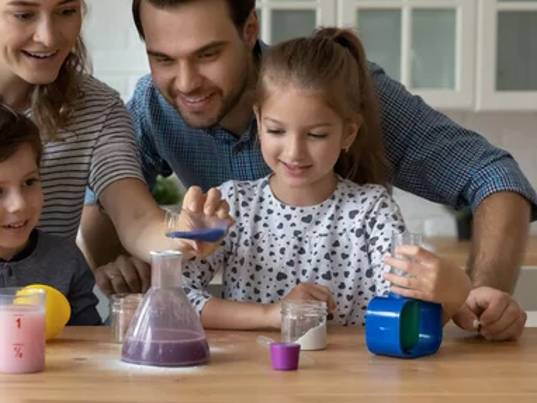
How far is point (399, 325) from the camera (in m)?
1.71
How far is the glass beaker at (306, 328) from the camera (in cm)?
175.3
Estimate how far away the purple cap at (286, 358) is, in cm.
160.4
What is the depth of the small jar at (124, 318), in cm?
178.3
